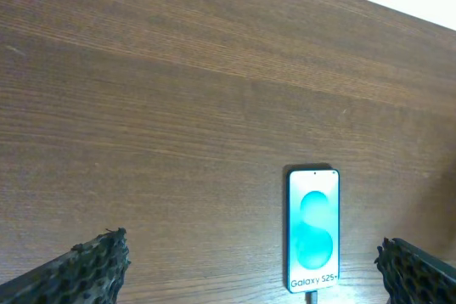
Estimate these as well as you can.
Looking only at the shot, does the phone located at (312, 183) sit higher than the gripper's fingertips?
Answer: Yes.
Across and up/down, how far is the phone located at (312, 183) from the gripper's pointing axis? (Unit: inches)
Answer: Right 2.7 inches, down 4.8 inches.
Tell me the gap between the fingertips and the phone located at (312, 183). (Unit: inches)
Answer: 10.7 inches.
